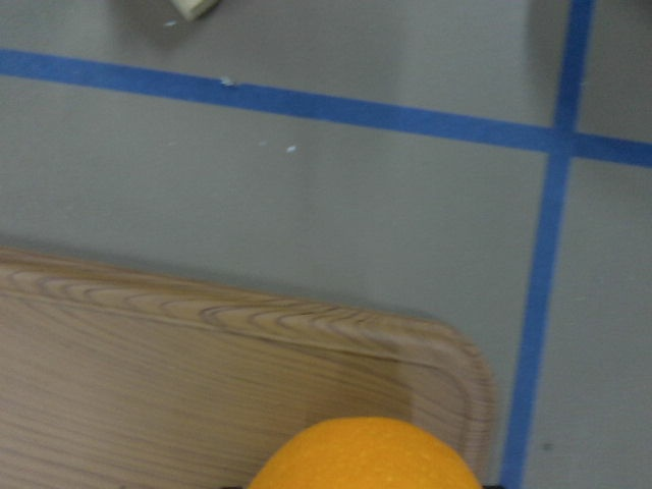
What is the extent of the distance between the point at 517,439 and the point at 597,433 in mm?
37

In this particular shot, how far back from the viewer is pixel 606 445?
0.676ft

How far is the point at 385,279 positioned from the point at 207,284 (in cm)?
7.4

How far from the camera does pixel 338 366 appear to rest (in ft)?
0.62

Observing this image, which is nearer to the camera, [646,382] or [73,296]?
[73,296]

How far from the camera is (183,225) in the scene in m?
0.20

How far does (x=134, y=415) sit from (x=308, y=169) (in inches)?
4.72

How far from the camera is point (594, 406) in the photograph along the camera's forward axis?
205 mm

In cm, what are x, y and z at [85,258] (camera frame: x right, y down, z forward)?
(-9.8, 0.5, 19.3)

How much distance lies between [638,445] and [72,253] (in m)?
0.26

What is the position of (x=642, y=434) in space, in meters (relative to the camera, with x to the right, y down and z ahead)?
(0.139, 0.083, 0.207)

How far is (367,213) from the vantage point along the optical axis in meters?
0.20

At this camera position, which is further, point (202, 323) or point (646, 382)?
point (646, 382)

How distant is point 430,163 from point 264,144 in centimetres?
7.0

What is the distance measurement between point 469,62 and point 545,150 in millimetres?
49

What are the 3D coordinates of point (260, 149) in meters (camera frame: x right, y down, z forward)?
(-0.027, -0.040, 0.197)

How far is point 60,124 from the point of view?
19.2 centimetres

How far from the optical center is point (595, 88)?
201 millimetres

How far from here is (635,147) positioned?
0.20 meters

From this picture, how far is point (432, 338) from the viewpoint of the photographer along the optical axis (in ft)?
0.63
